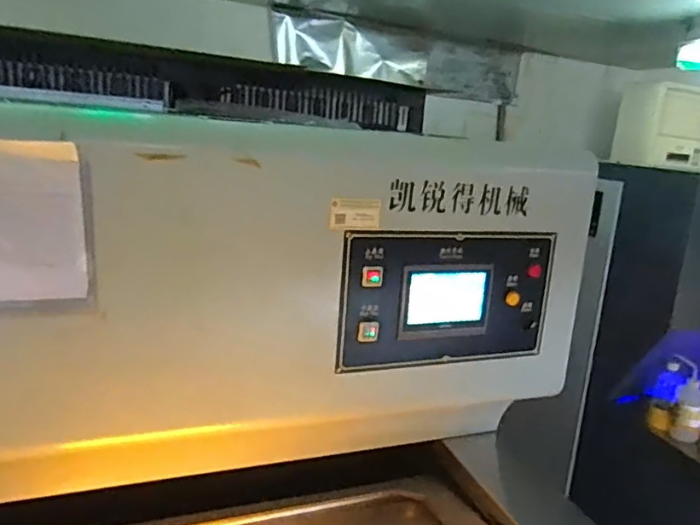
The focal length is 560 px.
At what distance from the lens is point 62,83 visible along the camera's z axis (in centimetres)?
127.5

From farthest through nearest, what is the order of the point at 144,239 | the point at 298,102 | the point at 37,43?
the point at 298,102 → the point at 37,43 → the point at 144,239

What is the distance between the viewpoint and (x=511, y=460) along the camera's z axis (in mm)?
1834

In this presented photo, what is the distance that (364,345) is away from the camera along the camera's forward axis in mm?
967

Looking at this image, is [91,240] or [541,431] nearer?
[91,240]

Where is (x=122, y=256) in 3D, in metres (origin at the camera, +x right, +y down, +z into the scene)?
(-0.335, -0.008, 0.857)

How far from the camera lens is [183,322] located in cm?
96.3

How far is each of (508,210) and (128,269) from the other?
0.646 meters

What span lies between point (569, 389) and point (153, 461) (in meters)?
1.200

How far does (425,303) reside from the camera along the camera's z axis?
993mm

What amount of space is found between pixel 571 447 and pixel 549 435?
0.252ft

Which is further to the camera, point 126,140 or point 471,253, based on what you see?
point 471,253

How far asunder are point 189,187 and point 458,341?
0.544 metres

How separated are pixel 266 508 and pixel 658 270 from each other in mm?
1149

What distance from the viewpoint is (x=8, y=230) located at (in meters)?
0.783

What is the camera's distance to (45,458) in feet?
3.187

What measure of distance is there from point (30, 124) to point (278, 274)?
434mm

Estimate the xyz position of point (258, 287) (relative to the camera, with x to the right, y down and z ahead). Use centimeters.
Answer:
(-16.0, 4.4, 100.8)

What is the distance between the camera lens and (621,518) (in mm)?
1538

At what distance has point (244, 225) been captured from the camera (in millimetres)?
966

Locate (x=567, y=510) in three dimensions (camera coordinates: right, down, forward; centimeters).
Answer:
(67.5, 77.1, 168.9)

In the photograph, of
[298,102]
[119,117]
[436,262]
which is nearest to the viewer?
[119,117]

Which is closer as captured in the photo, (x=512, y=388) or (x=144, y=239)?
(x=144, y=239)
